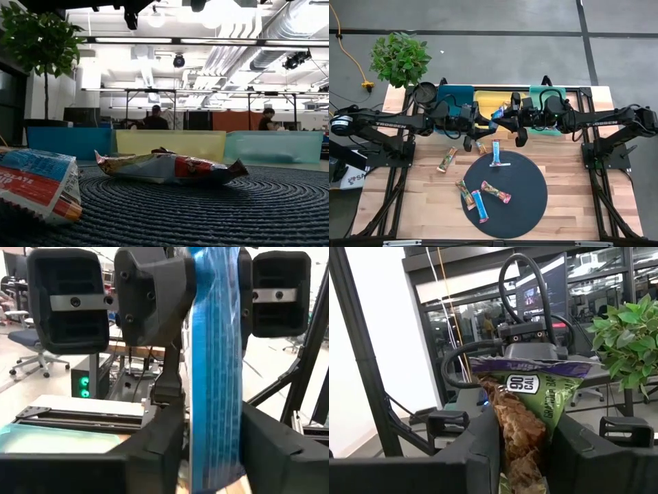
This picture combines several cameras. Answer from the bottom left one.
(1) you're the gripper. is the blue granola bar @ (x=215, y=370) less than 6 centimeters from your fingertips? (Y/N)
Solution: Y
